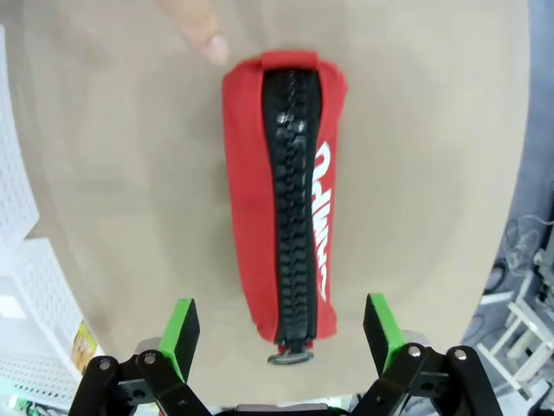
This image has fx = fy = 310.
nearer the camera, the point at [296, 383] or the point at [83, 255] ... The point at [83, 255]
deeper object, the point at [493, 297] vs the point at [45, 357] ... The point at [493, 297]
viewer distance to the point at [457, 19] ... 20.1 centimeters
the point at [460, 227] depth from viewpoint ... 29.2 centimeters
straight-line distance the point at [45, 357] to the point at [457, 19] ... 62.4 centimeters
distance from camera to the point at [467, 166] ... 26.2 centimeters
